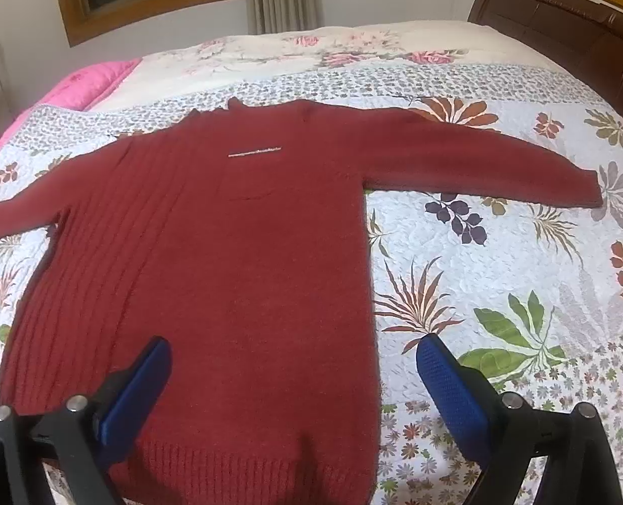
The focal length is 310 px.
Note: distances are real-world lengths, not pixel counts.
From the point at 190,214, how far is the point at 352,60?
0.60 metres

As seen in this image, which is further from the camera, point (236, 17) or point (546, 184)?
point (236, 17)

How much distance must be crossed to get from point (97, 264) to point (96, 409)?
1.103 feet

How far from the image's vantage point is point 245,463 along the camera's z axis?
195mm

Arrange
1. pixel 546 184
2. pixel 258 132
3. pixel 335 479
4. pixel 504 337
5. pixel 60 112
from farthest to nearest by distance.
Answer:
1. pixel 60 112
2. pixel 258 132
3. pixel 546 184
4. pixel 504 337
5. pixel 335 479

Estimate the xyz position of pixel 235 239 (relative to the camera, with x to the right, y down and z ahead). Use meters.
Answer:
(-0.085, -0.015, 0.339)

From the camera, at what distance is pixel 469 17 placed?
42.02 inches

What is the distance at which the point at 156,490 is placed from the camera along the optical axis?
17.6cm

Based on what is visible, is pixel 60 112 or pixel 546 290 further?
pixel 60 112

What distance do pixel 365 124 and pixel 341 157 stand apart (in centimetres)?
7.7

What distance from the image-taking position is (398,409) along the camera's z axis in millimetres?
217

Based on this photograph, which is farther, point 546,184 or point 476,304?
point 546,184

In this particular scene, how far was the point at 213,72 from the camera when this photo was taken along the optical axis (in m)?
0.72

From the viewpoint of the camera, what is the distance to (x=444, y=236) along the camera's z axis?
329mm

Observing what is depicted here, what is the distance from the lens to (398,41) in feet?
2.45

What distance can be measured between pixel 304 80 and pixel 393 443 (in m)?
0.62

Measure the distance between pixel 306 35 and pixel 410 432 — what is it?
1165 millimetres

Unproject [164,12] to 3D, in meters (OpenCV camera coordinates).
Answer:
(-0.896, -1.514, 1.329)

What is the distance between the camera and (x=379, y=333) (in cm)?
26.3

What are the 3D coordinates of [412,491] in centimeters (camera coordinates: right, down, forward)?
(8.0, 18.3, 17.5)

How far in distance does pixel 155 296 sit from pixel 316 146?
292 millimetres

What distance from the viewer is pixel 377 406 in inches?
8.53

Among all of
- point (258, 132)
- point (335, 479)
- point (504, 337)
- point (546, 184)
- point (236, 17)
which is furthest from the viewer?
point (236, 17)
